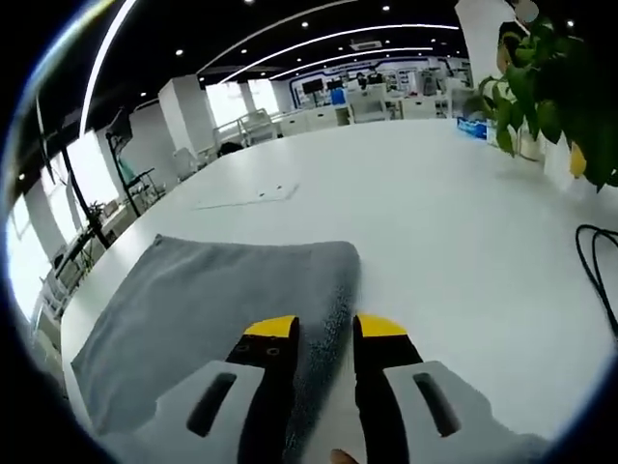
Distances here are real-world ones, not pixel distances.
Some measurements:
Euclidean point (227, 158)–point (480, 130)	102.3 cm.
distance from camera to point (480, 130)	35.9 cm.
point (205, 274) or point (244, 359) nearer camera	Point (244, 359).
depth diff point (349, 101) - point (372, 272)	207.4 cm.
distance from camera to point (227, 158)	90.2 cm.
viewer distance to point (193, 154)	348.1 cm.
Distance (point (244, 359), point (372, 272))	12.0 cm.
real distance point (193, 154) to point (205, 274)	439.0 cm.
